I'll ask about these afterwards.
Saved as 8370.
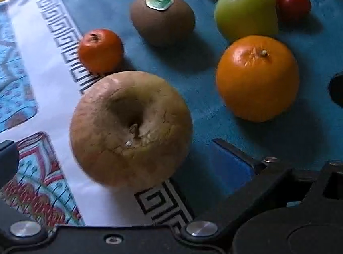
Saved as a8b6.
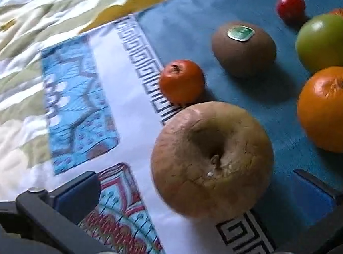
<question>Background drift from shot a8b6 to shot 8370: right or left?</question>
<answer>left</answer>
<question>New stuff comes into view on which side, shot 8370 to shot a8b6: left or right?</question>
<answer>left</answer>
